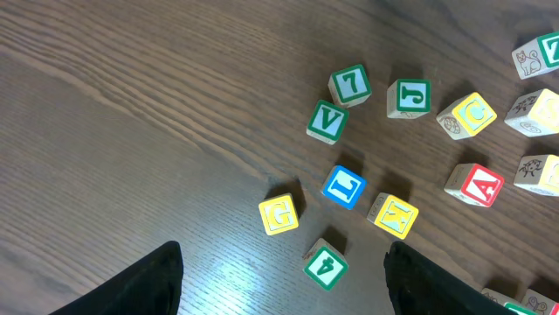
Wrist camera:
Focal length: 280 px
**The yellow block at (278, 213) — how far ahead of the fingertips along the approach axis? A rough figure will do.**
5 in.

**how far ahead along the gripper direction is the cube at (468, 115)
A rough figure will do.**
7 in.

**is the cube at (468, 115) left of the jaws
Write 1 for yes and 0 for no.**
0

